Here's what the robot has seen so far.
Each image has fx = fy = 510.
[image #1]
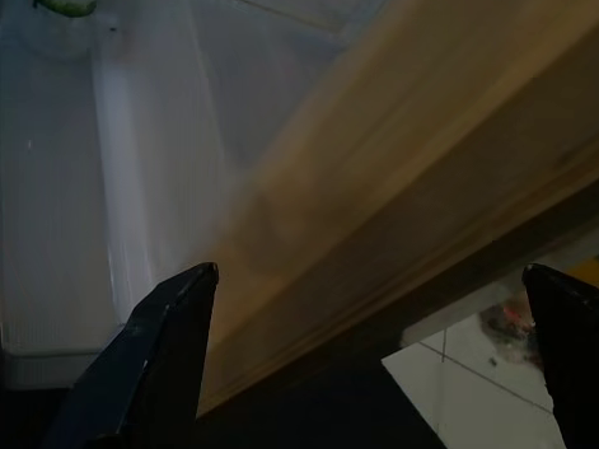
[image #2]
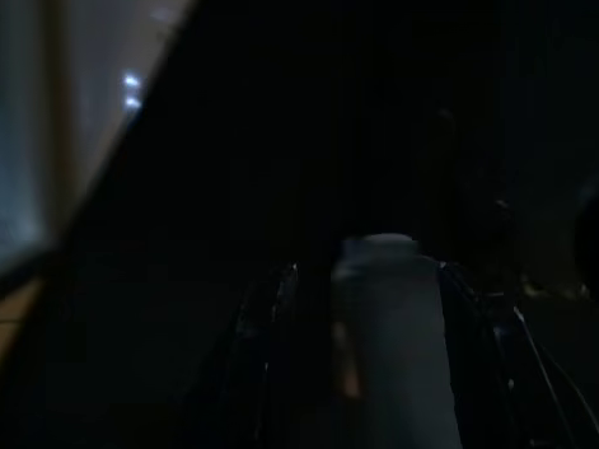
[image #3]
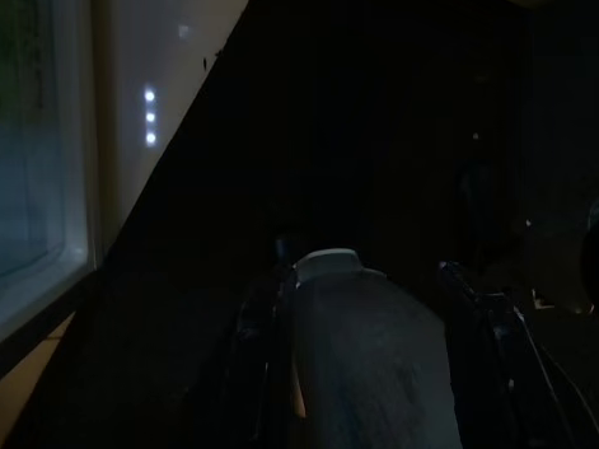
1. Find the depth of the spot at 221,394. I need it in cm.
7.2 cm
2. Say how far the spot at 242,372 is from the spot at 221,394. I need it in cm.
0.4 cm
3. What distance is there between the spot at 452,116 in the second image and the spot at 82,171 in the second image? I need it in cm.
42.5 cm
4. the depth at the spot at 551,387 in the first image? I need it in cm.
10.0 cm
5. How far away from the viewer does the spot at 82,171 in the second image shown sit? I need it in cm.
56.5 cm
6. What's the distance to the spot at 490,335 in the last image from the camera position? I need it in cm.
8.0 cm
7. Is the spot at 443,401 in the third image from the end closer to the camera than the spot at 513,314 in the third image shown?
no
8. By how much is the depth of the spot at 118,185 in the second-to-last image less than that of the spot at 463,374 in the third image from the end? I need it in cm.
35.6 cm
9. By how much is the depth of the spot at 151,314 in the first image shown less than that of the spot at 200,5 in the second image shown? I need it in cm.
47.9 cm
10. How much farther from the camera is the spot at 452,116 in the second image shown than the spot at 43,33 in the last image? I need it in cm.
12.3 cm
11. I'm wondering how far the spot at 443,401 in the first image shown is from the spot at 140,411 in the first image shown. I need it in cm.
94.2 cm
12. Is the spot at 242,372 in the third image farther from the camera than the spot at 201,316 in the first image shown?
no
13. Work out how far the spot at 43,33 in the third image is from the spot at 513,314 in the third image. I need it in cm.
50.6 cm
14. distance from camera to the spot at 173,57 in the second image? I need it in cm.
56.6 cm
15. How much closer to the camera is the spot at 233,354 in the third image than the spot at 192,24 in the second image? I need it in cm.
48.6 cm
